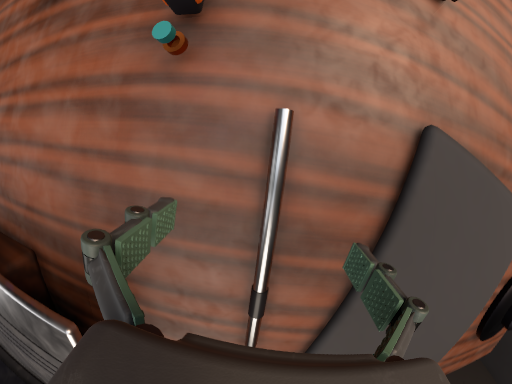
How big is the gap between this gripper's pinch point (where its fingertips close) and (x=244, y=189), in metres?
0.06

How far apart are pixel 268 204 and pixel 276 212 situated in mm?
10

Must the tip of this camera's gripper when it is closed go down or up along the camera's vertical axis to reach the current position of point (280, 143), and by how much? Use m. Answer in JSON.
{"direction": "up", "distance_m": 0.074}

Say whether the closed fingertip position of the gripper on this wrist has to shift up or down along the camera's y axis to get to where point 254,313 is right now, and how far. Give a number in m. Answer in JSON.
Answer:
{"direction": "down", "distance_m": 0.101}

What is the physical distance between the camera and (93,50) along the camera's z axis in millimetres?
177

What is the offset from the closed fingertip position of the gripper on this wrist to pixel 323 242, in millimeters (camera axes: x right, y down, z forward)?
(63, 18, 55)

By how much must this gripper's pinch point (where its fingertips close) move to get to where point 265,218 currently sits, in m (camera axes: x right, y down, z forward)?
(0.002, -0.010, 0.036)

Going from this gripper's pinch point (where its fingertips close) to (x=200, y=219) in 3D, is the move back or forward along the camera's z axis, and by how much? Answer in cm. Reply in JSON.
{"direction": "forward", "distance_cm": 5.3}

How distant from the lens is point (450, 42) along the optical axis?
0.16 metres

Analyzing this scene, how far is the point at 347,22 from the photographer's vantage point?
16.7 centimetres

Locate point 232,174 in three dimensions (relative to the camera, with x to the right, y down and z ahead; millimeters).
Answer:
(-22, -16, 208)

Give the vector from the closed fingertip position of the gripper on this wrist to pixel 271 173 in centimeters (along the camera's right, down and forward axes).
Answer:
(0.7, -5.0, 2.6)

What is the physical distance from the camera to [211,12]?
0.554 feet

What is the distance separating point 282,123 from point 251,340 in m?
0.25

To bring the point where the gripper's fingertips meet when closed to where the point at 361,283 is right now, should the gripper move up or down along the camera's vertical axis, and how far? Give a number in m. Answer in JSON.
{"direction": "down", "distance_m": 0.029}

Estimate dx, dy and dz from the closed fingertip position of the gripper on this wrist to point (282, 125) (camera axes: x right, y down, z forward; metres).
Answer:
(0.015, -0.089, 0.014)

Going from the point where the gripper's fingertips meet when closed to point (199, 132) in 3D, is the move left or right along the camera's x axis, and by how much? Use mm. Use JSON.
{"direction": "left", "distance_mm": 58}

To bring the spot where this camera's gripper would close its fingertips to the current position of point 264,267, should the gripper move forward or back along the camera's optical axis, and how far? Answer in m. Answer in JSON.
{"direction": "forward", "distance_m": 0.047}

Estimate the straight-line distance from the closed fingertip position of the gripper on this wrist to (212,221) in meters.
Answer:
0.07
